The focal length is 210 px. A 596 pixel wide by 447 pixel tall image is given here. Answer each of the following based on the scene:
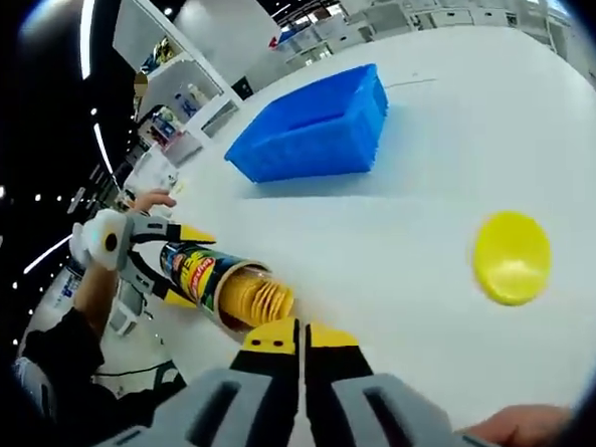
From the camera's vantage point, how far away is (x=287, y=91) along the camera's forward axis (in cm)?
68.8

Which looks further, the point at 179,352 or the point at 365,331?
the point at 179,352

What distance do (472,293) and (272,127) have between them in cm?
40.1

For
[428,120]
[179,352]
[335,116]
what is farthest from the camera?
[335,116]

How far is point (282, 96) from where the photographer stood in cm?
35.1

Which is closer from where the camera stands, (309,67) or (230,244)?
(230,244)

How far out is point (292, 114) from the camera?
1.232 ft

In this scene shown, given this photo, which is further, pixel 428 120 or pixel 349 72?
pixel 349 72

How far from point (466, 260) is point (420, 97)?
0.267m

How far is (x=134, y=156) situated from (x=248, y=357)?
7.895 meters

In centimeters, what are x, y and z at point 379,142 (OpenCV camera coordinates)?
(10.4, -10.4, 24.3)

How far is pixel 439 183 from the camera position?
16.4 cm

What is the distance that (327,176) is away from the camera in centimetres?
26.5

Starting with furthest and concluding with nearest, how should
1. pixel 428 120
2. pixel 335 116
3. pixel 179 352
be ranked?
pixel 335 116 → pixel 179 352 → pixel 428 120

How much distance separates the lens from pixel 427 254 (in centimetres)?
14.1

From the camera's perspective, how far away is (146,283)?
0.223m

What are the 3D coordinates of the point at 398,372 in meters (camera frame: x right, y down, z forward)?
(0.067, 0.102, 0.105)

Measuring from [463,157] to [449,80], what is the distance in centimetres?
20.9

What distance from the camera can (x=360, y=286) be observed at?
0.528ft

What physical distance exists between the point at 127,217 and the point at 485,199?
39.3 centimetres

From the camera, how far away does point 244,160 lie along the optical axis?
1.002 feet

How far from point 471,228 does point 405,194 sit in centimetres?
7.4

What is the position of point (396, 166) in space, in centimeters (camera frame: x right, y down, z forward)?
(10.7, -6.2, 20.7)
